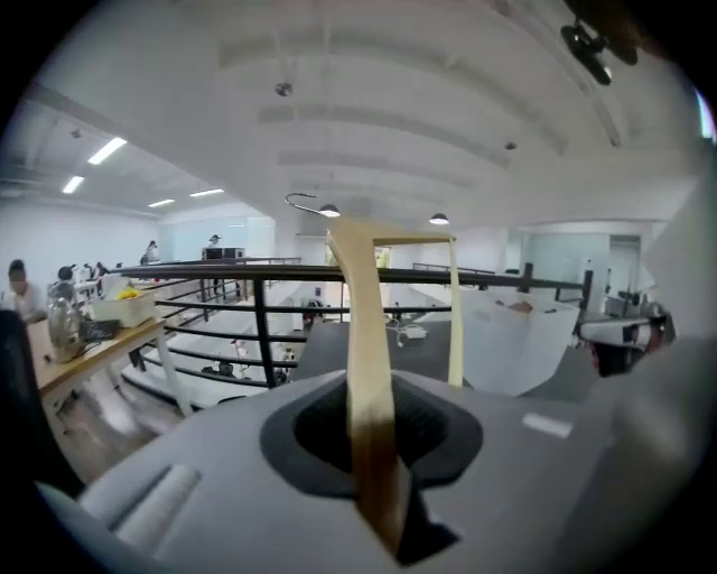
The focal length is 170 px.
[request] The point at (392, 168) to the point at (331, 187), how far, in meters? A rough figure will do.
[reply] That's roughly 2.02 m.
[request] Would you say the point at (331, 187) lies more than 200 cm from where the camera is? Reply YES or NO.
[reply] YES.
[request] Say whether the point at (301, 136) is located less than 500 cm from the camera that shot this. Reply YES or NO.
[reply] YES.
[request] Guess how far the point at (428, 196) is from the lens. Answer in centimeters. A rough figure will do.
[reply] The depth is 504 cm.
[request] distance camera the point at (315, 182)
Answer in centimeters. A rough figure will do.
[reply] Around 451 cm.
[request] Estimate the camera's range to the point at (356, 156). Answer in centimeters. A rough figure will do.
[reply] It's roughly 347 cm from the lens.
